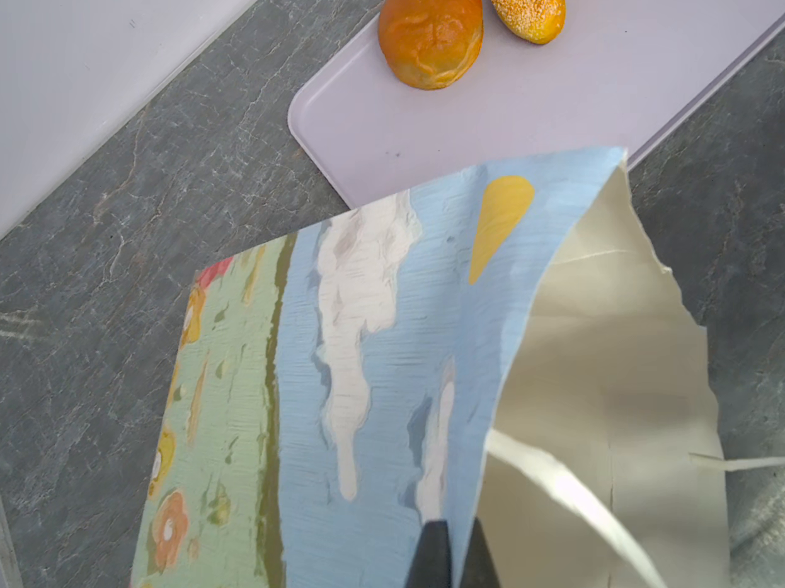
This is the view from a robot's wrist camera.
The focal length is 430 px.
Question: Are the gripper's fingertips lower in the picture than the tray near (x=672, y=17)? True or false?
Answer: True.

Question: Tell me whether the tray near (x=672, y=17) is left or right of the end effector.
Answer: right

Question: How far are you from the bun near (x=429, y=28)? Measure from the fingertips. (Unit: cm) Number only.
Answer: 35.9

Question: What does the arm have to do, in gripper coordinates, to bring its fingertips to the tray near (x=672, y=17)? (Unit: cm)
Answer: 18.7 right; 12.8 up; 33.4 forward

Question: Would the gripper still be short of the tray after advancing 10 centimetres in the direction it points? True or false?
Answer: True.

